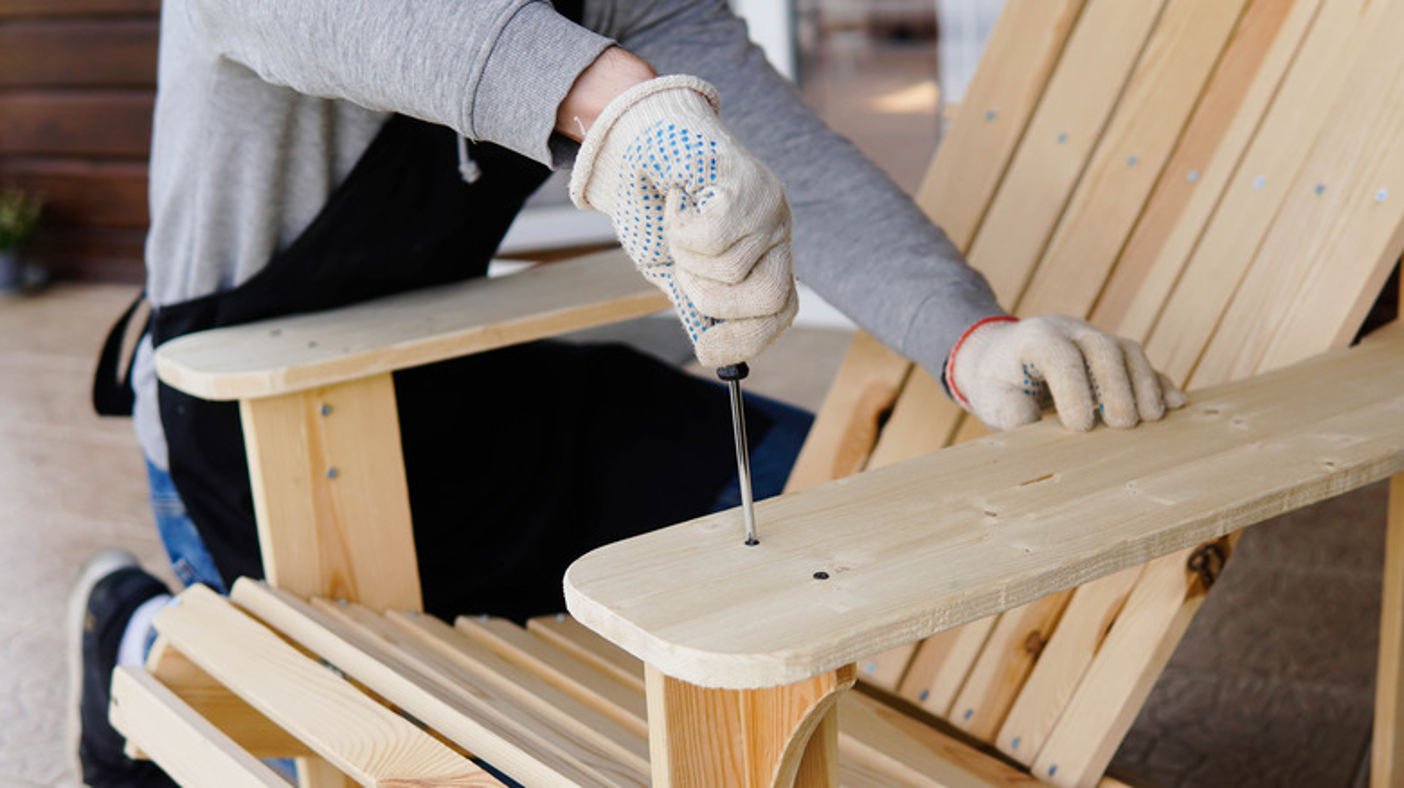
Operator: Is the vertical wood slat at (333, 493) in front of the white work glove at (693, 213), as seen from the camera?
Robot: No
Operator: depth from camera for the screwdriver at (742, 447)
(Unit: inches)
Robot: 43.5in
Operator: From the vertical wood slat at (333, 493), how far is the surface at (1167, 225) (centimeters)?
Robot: 61.5cm
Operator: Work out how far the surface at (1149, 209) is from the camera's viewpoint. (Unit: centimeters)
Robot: 149.8cm
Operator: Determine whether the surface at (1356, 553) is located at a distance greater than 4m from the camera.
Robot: No
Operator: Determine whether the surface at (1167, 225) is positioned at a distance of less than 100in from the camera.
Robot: Yes
